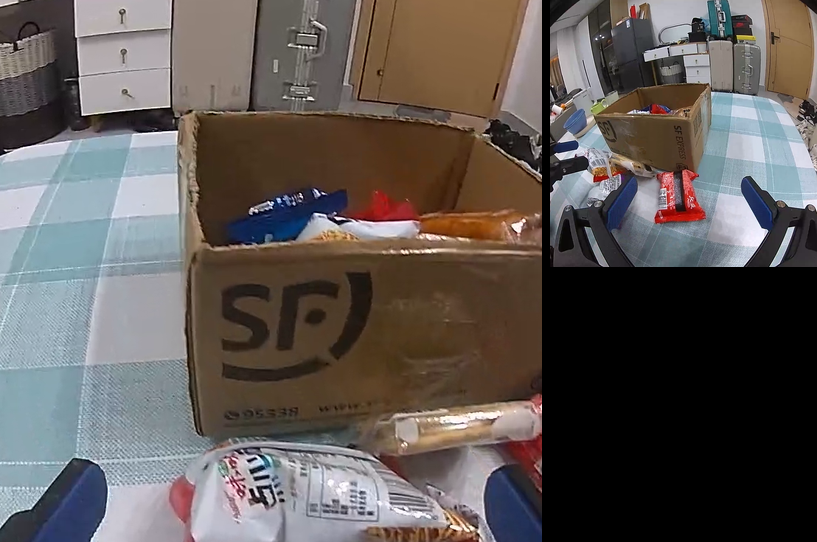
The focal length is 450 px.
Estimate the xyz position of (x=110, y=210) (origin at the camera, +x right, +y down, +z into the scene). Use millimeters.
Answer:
(-166, -66, 450)

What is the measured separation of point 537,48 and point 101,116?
310.3 centimetres

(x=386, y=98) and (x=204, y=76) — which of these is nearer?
(x=204, y=76)

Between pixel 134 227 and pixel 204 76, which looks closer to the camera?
pixel 134 227

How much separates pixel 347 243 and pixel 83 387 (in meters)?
0.191

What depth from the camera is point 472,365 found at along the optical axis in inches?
9.28

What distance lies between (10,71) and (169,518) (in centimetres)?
226.8

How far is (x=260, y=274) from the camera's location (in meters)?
0.180

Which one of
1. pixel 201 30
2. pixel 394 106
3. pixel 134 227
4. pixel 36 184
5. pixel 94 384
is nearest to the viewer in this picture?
pixel 94 384

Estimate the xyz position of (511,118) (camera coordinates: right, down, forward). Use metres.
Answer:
(1.913, -1.304, 3.168)

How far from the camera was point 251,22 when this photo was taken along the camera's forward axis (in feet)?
6.070

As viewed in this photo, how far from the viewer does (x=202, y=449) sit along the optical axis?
23.6cm

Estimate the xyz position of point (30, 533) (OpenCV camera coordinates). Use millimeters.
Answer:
(-48, 49, 68)

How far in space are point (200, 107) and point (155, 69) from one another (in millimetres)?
298

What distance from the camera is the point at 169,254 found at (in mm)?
392

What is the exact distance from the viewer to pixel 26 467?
213 millimetres

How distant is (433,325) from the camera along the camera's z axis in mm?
211

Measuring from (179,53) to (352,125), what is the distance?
6.142 feet

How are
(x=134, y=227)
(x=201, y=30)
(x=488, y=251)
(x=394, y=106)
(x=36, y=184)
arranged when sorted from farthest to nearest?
(x=394, y=106)
(x=201, y=30)
(x=36, y=184)
(x=134, y=227)
(x=488, y=251)

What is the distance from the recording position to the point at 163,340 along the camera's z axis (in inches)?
12.05

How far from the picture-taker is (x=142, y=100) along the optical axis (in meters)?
2.036

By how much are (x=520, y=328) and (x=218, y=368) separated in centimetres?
16.5

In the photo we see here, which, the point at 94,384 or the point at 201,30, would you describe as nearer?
the point at 94,384
